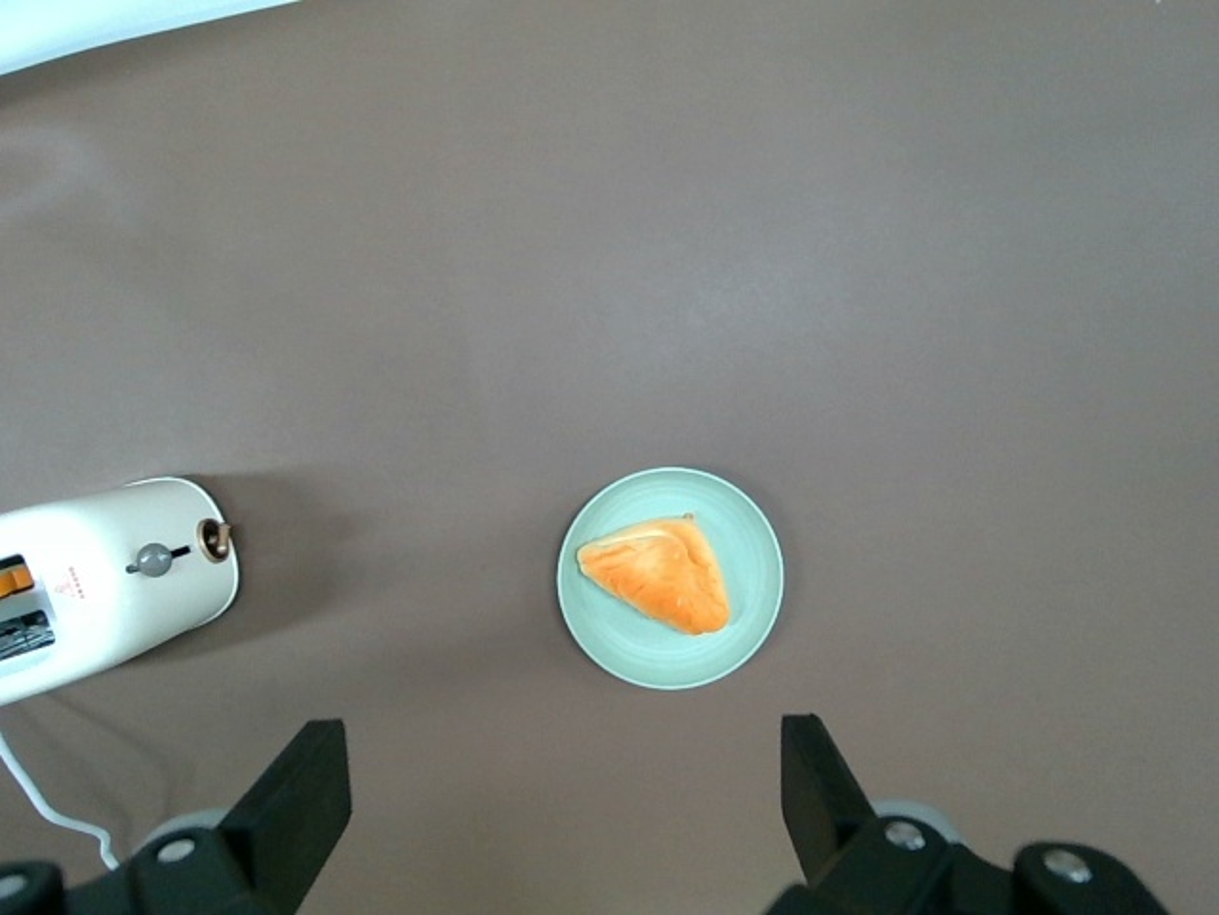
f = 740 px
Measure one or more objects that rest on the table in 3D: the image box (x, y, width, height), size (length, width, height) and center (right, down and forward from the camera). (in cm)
1. light green plate: [556, 467, 227, 223], [19.6, 19.4, 2.0], [5.4, 10.8, 66.0] cm

